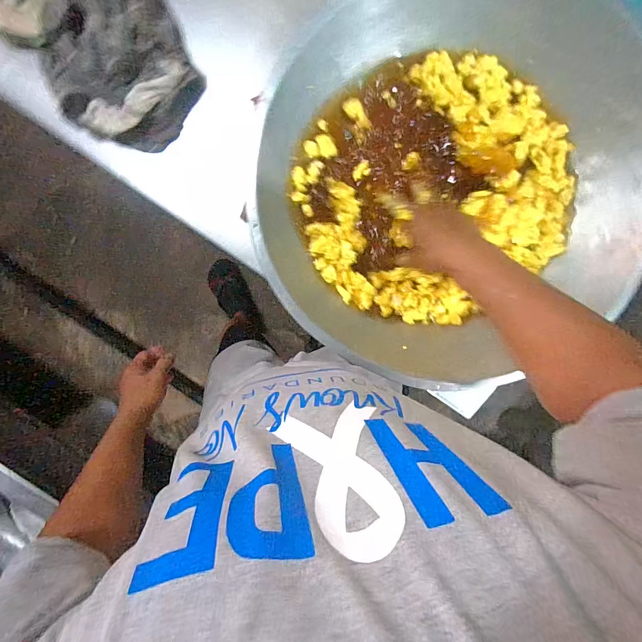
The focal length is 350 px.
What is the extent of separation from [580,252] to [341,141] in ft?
1.123

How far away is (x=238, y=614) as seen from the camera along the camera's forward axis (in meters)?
0.167

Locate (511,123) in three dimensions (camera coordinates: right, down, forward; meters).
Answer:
(0.243, -0.258, 0.460)

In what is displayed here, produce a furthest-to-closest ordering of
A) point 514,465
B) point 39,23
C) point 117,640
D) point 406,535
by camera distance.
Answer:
point 39,23 → point 514,465 → point 406,535 → point 117,640

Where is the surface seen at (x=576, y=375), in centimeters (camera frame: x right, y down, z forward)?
(23.6, 4.7, 35.1)

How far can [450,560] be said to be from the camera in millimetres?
187

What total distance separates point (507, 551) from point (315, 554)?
95mm

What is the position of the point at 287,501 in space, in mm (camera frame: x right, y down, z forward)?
(-23, 112, 229)

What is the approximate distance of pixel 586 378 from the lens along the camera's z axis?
13.62 inches

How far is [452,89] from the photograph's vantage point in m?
0.448

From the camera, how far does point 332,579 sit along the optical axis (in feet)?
0.605

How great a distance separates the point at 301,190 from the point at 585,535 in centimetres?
41.2

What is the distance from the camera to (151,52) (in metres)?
0.434

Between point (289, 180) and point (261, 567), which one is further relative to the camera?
point (289, 180)

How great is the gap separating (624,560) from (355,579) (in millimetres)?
129

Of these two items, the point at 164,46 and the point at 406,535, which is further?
the point at 164,46

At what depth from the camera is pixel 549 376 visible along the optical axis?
36.8 centimetres

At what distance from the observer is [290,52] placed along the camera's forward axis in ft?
1.173

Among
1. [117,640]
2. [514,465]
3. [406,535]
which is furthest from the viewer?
[514,465]

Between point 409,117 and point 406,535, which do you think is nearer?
point 406,535

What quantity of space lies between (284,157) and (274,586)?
1.360ft

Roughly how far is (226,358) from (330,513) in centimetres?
53.0

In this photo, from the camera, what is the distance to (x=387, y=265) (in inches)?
19.65
